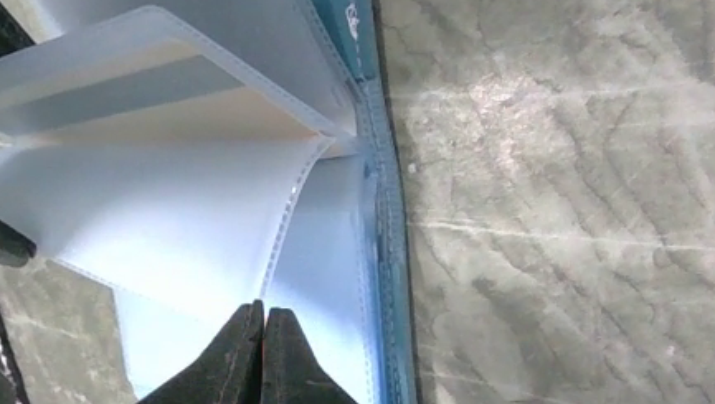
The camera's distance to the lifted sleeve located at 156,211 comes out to 15.6 centimeters.
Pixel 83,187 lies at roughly 16.6 centimeters from the camera.
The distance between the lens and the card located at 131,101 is 15.4 centimeters.
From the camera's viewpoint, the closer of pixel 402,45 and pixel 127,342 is pixel 402,45.
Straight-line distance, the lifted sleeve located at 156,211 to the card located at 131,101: 2.5 centimeters.
